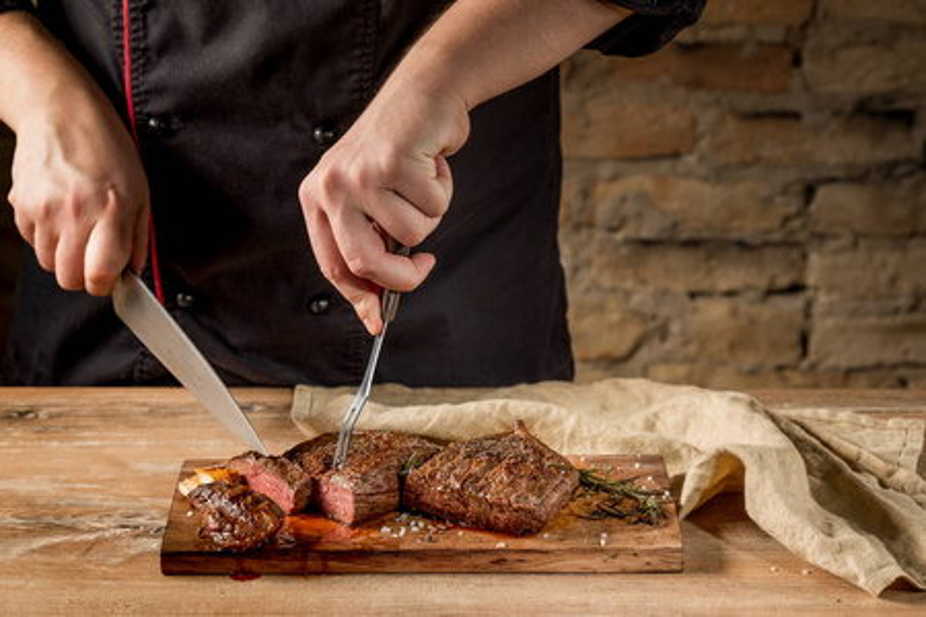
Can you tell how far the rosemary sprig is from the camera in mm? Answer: Approx. 1209mm
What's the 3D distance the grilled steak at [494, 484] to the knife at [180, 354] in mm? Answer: Approx. 271mm
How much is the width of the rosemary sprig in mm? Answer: Approx. 30mm
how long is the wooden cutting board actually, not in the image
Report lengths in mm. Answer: Approx. 355mm
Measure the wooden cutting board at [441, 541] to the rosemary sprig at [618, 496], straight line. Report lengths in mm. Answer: Approx. 144mm
